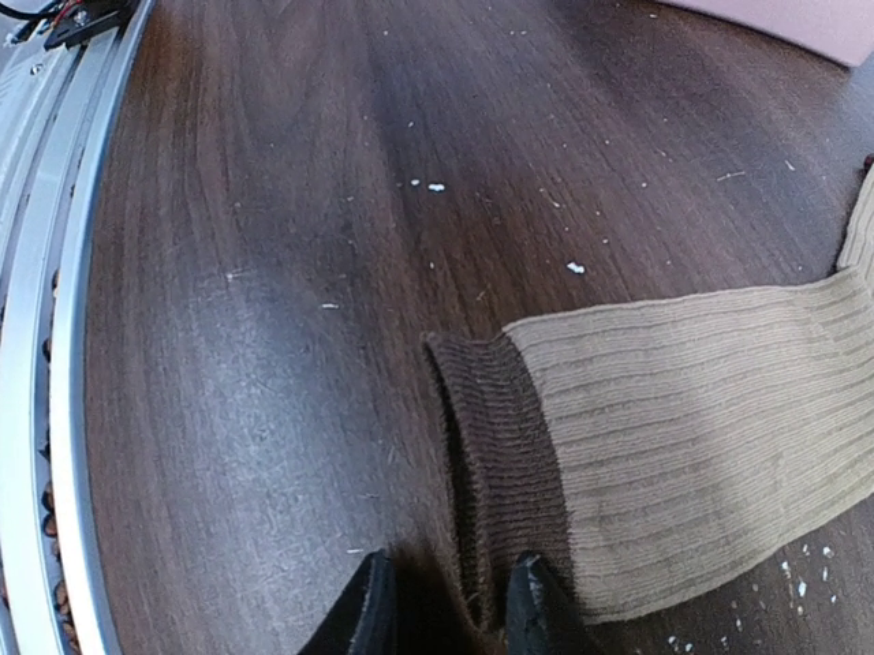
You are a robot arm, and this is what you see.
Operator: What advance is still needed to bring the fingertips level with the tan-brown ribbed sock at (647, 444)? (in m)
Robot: Roughly 0.024 meters ahead of the tips.
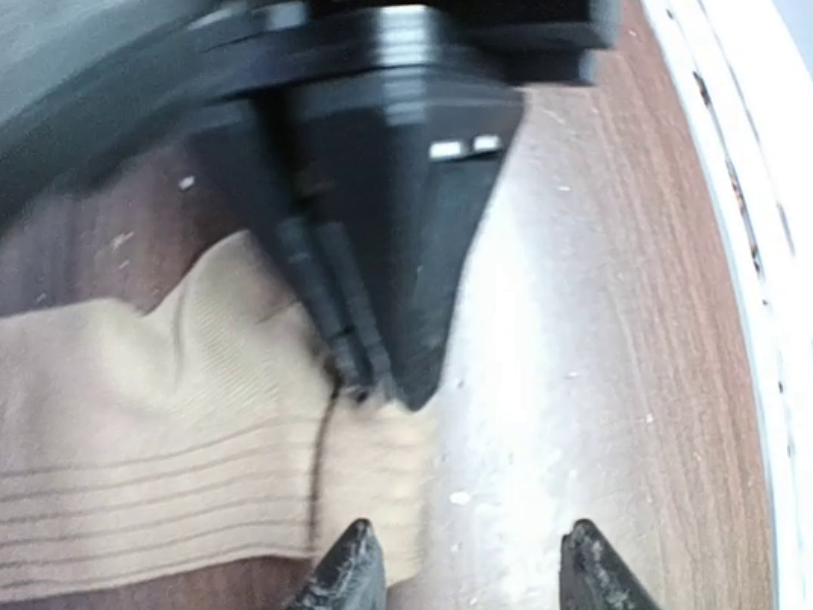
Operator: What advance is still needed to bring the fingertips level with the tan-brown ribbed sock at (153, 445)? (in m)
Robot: Roughly 0.022 meters ahead of the tips.
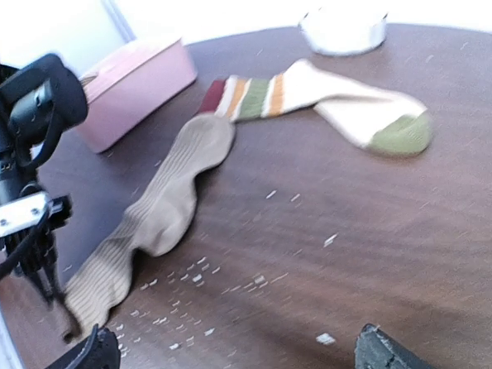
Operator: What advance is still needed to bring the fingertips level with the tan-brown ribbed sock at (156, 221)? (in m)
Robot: Roughly 0.166 meters ahead of the tips.
